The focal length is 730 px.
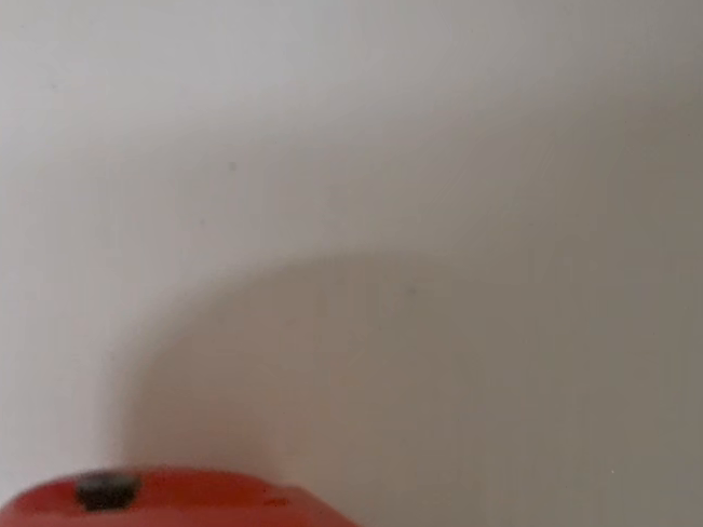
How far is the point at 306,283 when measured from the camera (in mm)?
89

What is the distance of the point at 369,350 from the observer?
0.296 ft

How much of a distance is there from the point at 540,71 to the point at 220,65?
0.113ft

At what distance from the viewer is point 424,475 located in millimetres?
91

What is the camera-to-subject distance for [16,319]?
0.281 ft

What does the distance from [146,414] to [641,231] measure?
2.32 inches

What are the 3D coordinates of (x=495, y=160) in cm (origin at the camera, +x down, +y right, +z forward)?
(-1.0, 1.4, 9.1)

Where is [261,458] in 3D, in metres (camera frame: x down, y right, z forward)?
(0.023, -0.011, 0.090)

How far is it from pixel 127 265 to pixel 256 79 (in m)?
0.025

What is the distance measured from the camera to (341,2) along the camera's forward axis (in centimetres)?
8.9

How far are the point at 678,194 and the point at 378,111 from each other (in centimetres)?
3.3

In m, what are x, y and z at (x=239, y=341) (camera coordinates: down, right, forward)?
(0.009, -0.014, 0.089)

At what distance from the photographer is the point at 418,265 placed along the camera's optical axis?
9.0 centimetres

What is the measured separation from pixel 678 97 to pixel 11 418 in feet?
0.273

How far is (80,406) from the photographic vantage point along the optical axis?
0.285 ft

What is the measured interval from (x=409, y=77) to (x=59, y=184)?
4.2cm

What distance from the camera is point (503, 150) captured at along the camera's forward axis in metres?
0.091

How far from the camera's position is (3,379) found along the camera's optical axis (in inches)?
3.38
